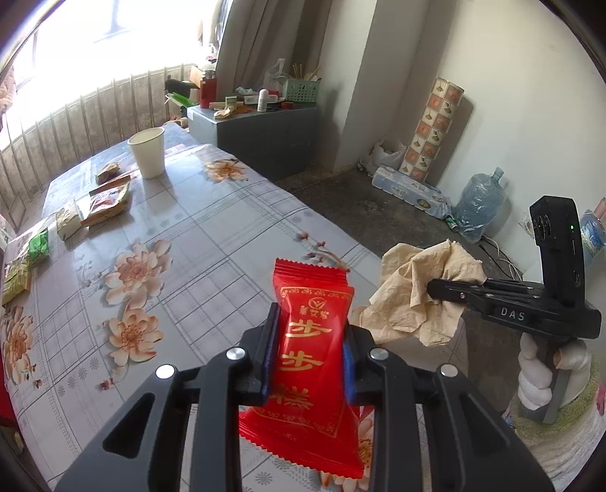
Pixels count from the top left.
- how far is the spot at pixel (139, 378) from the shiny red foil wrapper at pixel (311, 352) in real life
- 20.2 cm
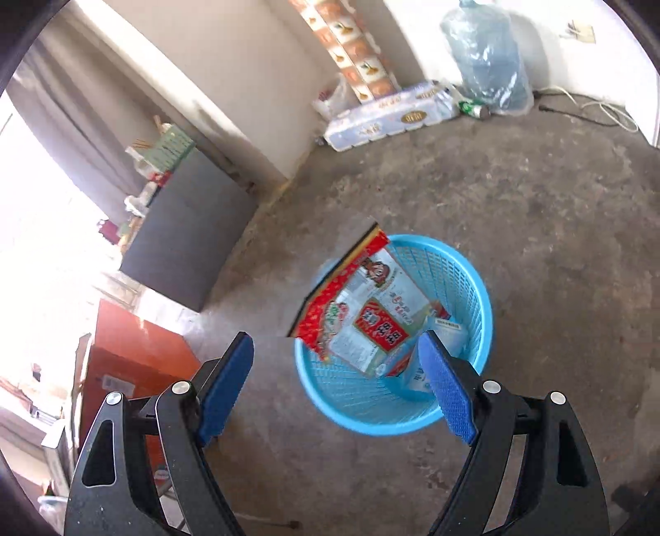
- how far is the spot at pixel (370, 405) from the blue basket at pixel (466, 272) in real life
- 21.4 cm
